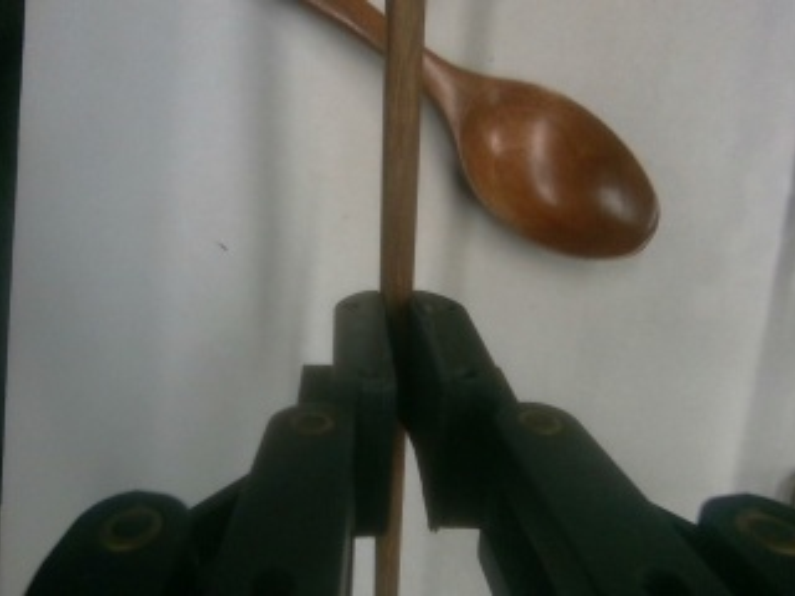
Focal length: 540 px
length (the brown wooden spoon seen at x=552, y=167): 3 inches
nearer to lens (the brown wooden spoon seen at x=552, y=167 / the thin wooden stick seen at x=401, y=147): The thin wooden stick
